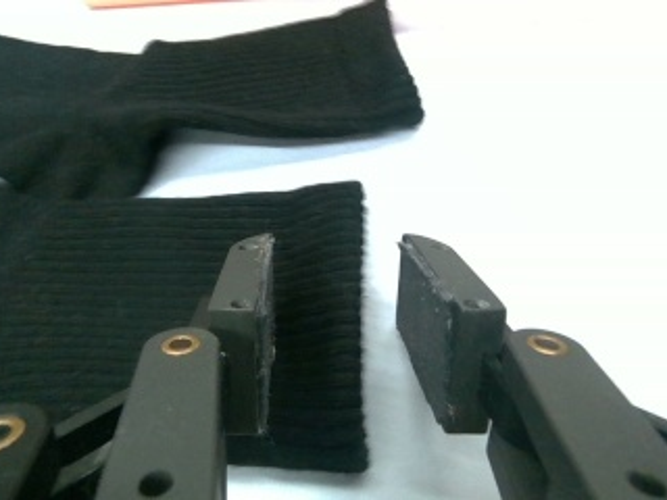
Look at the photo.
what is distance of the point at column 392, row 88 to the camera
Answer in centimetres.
Estimated at 14.1 cm.
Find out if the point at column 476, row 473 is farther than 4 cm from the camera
yes
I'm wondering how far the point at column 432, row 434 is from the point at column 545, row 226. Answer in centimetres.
About 6.1 cm, straight-line.
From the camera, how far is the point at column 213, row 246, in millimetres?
Depth: 115 mm.
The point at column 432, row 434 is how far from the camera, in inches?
I'd estimate 3.8 in.
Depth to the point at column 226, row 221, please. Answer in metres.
That's 0.120 m.
